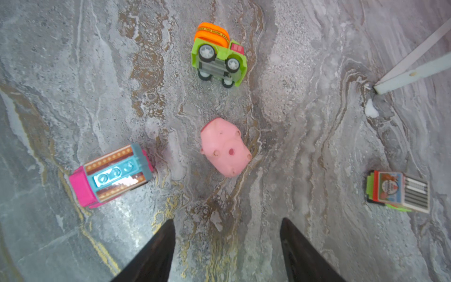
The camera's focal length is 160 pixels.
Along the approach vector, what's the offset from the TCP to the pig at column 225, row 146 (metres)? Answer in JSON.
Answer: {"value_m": 0.039}
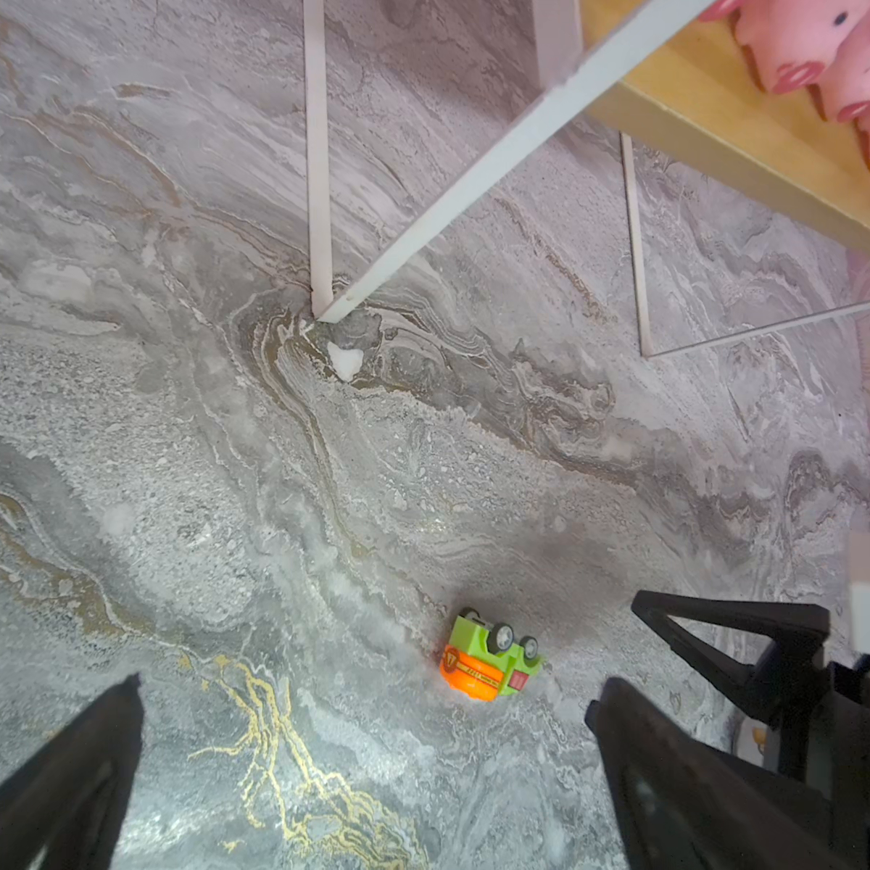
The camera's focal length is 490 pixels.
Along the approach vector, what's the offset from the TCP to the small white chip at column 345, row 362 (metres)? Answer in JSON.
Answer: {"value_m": 0.182}
